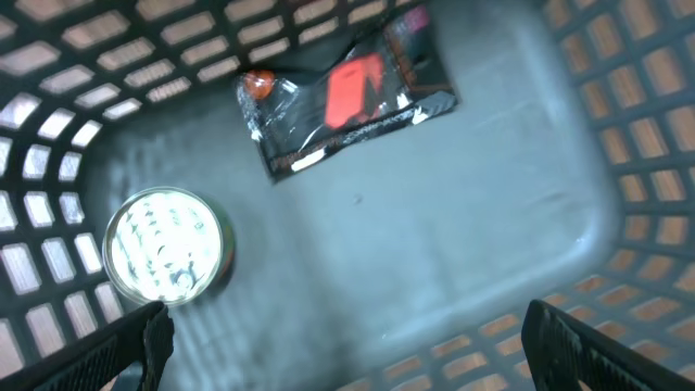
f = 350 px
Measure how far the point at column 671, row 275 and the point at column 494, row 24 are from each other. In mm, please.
About 200 mm.
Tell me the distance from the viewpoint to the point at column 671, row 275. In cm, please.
About 20.6 cm from the camera.
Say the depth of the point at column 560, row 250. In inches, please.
10.3 in, roughly.
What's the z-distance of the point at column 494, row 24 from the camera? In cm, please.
Close to 25.9 cm.
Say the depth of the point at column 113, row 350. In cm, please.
Approximately 7.3 cm.
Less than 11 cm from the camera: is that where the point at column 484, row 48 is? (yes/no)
No.
